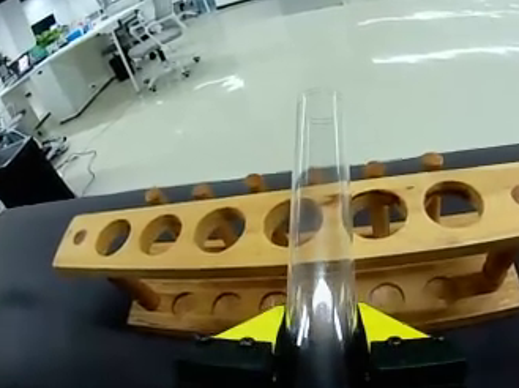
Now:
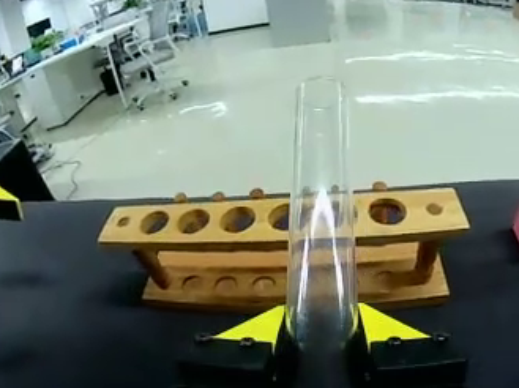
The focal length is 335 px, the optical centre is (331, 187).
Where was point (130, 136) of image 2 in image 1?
[144, 119]
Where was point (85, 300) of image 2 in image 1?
[71, 323]
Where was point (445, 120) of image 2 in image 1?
[469, 77]
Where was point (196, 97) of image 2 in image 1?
[209, 72]
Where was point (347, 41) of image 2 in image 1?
[359, 4]
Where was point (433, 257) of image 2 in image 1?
[509, 261]
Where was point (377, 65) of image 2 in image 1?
[393, 25]
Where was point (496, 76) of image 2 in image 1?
[516, 30]
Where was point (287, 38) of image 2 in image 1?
[298, 5]
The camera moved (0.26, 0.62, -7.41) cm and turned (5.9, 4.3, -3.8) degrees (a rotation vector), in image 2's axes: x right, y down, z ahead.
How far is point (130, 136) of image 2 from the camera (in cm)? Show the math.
Same point in image 1: (144, 119)
Lens distortion: too large to triangulate
Depth by eye ≈ 219.3 cm
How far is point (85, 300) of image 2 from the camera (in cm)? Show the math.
Same point in image 1: (71, 323)
Lens distortion: too large to triangulate
Depth by eye ≈ 23.2 cm
